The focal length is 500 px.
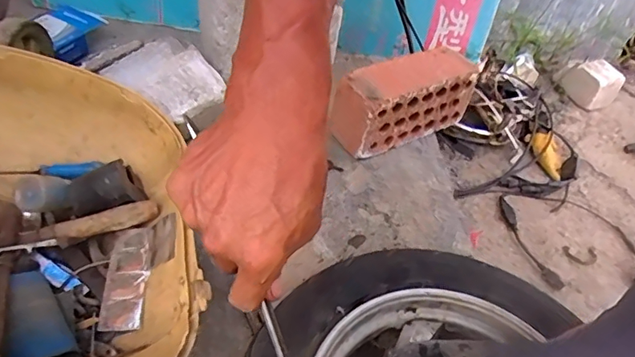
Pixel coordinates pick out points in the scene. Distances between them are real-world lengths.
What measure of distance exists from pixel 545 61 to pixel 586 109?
0.262m

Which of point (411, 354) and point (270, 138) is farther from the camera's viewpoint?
point (411, 354)

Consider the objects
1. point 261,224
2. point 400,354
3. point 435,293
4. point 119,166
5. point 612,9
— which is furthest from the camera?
point 612,9

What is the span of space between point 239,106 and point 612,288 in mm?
1159

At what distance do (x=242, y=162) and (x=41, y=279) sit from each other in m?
0.326

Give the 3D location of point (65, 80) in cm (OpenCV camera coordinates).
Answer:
(-31.9, -12.5, 62.2)

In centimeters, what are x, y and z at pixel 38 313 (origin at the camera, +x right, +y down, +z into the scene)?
(-26.2, 12.6, 46.8)

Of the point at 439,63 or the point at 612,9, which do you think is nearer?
the point at 439,63

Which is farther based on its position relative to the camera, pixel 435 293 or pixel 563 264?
pixel 563 264

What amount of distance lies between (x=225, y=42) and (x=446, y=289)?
461 millimetres

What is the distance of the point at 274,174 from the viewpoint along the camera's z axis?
0.293m

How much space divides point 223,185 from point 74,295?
323mm

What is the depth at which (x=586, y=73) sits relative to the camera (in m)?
1.601

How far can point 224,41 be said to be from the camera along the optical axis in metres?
0.725

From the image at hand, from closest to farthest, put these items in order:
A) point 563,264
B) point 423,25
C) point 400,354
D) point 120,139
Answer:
1. point 400,354
2. point 120,139
3. point 423,25
4. point 563,264

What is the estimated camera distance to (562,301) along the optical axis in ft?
3.681

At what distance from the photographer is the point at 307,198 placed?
11.88 inches

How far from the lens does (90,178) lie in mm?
591

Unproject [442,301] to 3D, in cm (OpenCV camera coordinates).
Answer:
(12.9, 12.7, 52.1)

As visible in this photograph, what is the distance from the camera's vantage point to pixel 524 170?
1.383m

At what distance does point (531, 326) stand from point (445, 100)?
1.347ft

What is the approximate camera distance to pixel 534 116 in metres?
1.488

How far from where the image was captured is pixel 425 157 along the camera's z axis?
80.2 centimetres
